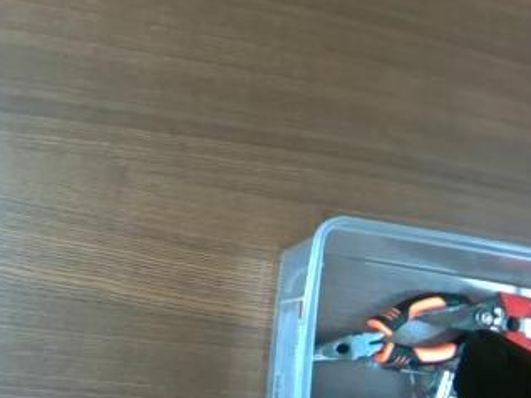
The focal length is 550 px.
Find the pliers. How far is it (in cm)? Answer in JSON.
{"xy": [496, 313], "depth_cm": 43.3}
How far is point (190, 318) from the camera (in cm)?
40.7
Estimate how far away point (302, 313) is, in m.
0.330
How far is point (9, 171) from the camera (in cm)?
40.8
